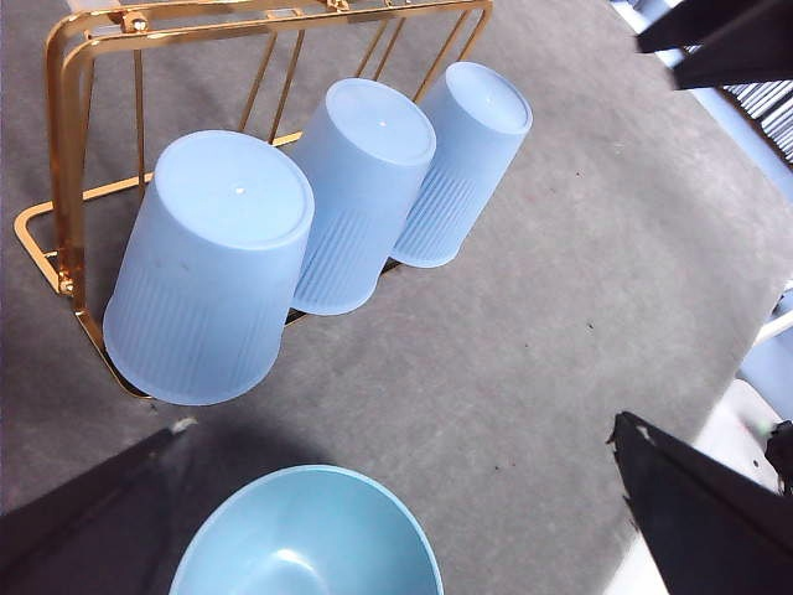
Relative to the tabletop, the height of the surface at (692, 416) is 0 centimetres.
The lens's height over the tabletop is 31 centimetres.
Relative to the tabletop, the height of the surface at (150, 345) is 8 centimetres.
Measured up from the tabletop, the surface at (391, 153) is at 15 centimetres.
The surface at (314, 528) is 2 centimetres above the tabletop.
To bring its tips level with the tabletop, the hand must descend 21 centimetres.
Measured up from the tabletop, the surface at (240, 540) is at 3 centimetres.
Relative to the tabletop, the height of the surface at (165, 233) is 14 centimetres.
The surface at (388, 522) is 5 centimetres above the tabletop.
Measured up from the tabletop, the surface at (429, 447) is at 0 centimetres.
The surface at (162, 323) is 10 centimetres above the tabletop.
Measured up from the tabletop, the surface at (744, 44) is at 26 centimetres.
